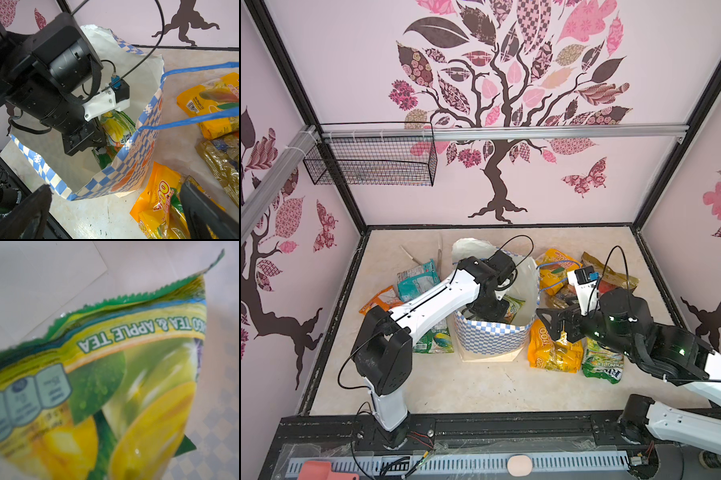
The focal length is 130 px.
To center on the blue-checked paper bag at (138, 149), the arm must translate right.
The distance between the lens and the glossy green-yellow packet at (115, 125) is 26.6 cm.
Laterally, the glossy green-yellow packet at (115, 125) lies away from the gripper tips by 0.4 cm right.
